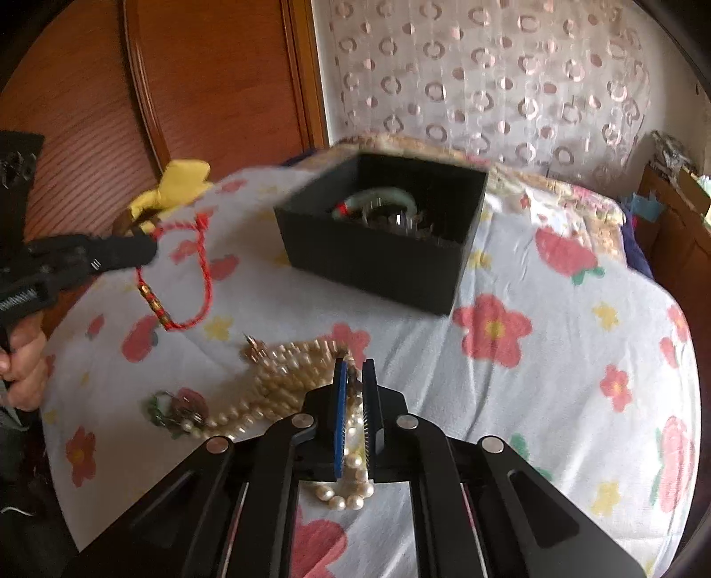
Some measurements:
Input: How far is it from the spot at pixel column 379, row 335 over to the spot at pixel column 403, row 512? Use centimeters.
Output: 10
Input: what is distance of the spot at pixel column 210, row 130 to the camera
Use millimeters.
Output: 713
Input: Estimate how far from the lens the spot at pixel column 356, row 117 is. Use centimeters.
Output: 181
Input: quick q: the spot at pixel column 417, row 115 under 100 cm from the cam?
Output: no
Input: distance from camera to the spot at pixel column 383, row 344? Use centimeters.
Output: 16
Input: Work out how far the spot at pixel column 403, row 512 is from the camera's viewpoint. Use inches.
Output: 4
